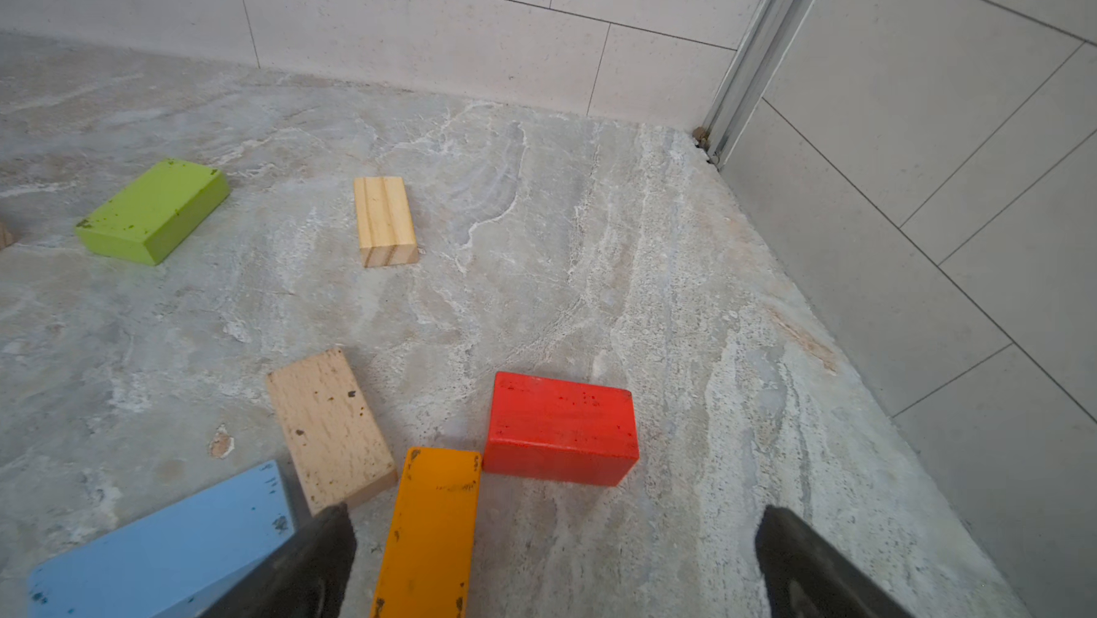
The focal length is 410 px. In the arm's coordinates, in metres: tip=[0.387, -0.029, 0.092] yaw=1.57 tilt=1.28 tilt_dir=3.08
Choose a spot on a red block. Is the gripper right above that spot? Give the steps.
Red block: at (563, 427)
Spot straight below the gripper: (504, 615)
Error right in the picture ≈ 0.016 m
Error up in the picture ≈ 0.052 m
Picture right, in the arm's axes = (cos(yaw), sin(yaw)) = (cos(1.57), sin(1.57)) = (0.001, 1.000)
Picture up, in the arm's axes = (-sin(yaw), cos(yaw)) = (-1.000, 0.001)
Move = error right · picture right + error up · picture up = 0.016 · (0.001, 1.000) + 0.052 · (-1.000, 0.001) = (-0.052, 0.016) m
Target = tip + move = (0.387, -0.029) + (-0.052, 0.016) = (0.335, -0.013) m
Length of the move = √((-0.052)² + 0.016²) = 0.054 m
Lined up (within 0.02 m)? 0.054 ≥ 0.02, so no
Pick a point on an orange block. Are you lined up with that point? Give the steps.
Orange block: at (420, 599)
Spot straight below the gripper: (504, 615)
Error right in the picture ≈ -0.029 m
Error up in the picture ≈ 0.000 m
Picture right, in the arm's axes = (cos(yaw), sin(yaw)) = (cos(1.57), sin(1.57)) = (0.001, 1.000)
Picture up, in the arm's axes = (-sin(yaw), cos(yaw)) = (-1.000, 0.001)
Move = error right · picture right + error up · picture up = -0.029 · (0.001, 1.000) + 0.000 · (-1.000, 0.001) = (0.000, -0.029) m
Target = tip + move = (0.387, -0.029) + (0.000, -0.029) = (0.387, -0.058) m
Length of the move = √(0.000² + (-0.029)²) = 0.029 m
Lined up (within 0.02 m)? 0.029 ≥ 0.02, so no
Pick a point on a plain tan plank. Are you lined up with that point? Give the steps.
Plain tan plank: at (383, 207)
Spot straight below the gripper: (504, 615)
Error right in the picture ≈ -0.089 m
Error up in the picture ≈ 0.178 m
Picture right, in the arm's axes = (cos(yaw), sin(yaw)) = (cos(1.57), sin(1.57)) = (0.001, 1.000)
Picture up, in the arm's axes = (-sin(yaw), cos(yaw)) = (-1.000, 0.001)
Move = error right · picture right + error up · picture up = -0.089 · (0.001, 1.000) + 0.178 · (-1.000, 0.001) = (-0.178, -0.089) m
Target = tip + move = (0.387, -0.029) + (-0.178, -0.089) = (0.209, -0.118) m
Length of the move = √((-0.178)² + (-0.089)²) = 0.199 m
Lined up (within 0.02 m)? 0.199 ≥ 0.02, so no
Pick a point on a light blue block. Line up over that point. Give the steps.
Light blue block: at (137, 581)
Spot straight below the gripper: (504, 615)
Error right in the picture ≈ -0.113 m
Error up in the picture ≈ 0.002 m
Picture right, in the arm's axes = (cos(yaw), sin(yaw)) = (cos(1.57), sin(1.57)) = (0.001, 1.000)
Picture up, in the arm's axes = (-sin(yaw), cos(yaw)) = (-1.000, 0.001)
Move = error right · picture right + error up · picture up = -0.113 · (0.001, 1.000) + 0.002 · (-1.000, 0.001) = (-0.002, -0.113) m
Target = tip + move = (0.387, -0.029) + (-0.002, -0.113) = (0.385, -0.142) m
Length of the move = √((-0.002)² + (-0.113)²) = 0.113 m
Lined up to begin with (within 0.02 m)? 0.113 ≥ 0.02, so no
